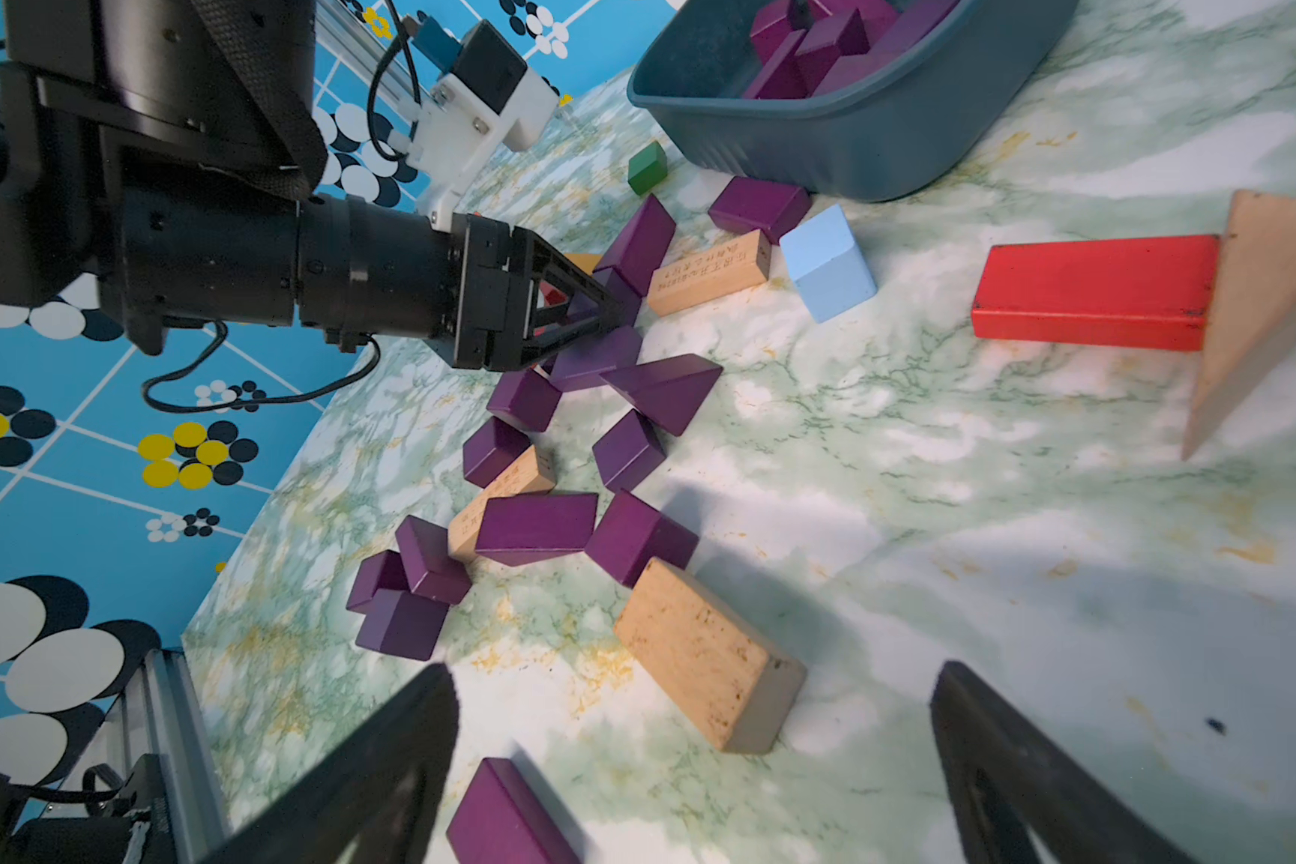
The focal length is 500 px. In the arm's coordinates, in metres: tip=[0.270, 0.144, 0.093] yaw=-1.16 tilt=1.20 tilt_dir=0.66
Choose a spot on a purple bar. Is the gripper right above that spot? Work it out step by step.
Purple bar: pixel (534, 528)
Spot straight below the gripper: (833, 742)
Offset right in the image ≈ -0.133 m
Offset up in the image ≈ 0.091 m
Image right, in the arm's axes = (cos(yaw), sin(yaw)) = (cos(-1.16), sin(-1.16)) = (0.399, -0.917)
Image up, in the arm's axes = (-sin(yaw), cos(yaw)) = (0.917, 0.399)
Move = offset right × image right + offset up × image up = -0.133 × (0.399, -0.917) + 0.091 × (0.917, 0.399) = (0.030, 0.158) m
Goal = tip + move = (0.270, 0.144) + (0.030, 0.158) = (0.300, 0.302) m
Length of the move = √(0.030² + 0.158²) = 0.161 m
Lined up (within 0.02 m)? 0.161 ≥ 0.02, so no
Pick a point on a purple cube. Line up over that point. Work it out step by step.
Purple cube: pixel (634, 534)
Spot straight below the gripper: (833, 742)
Offset right in the image ≈ -0.058 m
Offset up in the image ≈ 0.065 m
Image right, in the arm's axes = (cos(yaw), sin(yaw)) = (cos(-1.16), sin(-1.16)) = (0.399, -0.917)
Image up, in the arm's axes = (-sin(yaw), cos(yaw)) = (0.917, 0.399)
Move = offset right × image right + offset up × image up = -0.058 × (0.399, -0.917) + 0.065 × (0.917, 0.399) = (0.036, 0.079) m
Goal = tip + move = (0.270, 0.144) + (0.036, 0.079) = (0.306, 0.223) m
Length of the move = √(0.036² + 0.079²) = 0.087 m
Lined up already (within 0.02 m)? 0.087 ≥ 0.02, so no
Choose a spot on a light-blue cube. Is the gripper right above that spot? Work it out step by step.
Light-blue cube: pixel (829, 272)
Spot straight below the gripper: (833, 742)
Offset right in the image ≈ 0.035 m
Offset up in the image ≈ 0.154 m
Image right, in the arm's axes = (cos(yaw), sin(yaw)) = (cos(-1.16), sin(-1.16)) = (0.399, -0.917)
Image up, in the arm's axes = (-sin(yaw), cos(yaw)) = (0.917, 0.399)
Move = offset right × image right + offset up × image up = 0.035 × (0.399, -0.917) + 0.154 × (0.917, 0.399) = (0.155, 0.029) m
Goal = tip + move = (0.270, 0.144) + (0.155, 0.029) = (0.425, 0.173) m
Length of the move = √(0.155² + 0.029²) = 0.158 m
Lined up (within 0.02 m)? 0.158 ≥ 0.02, so no
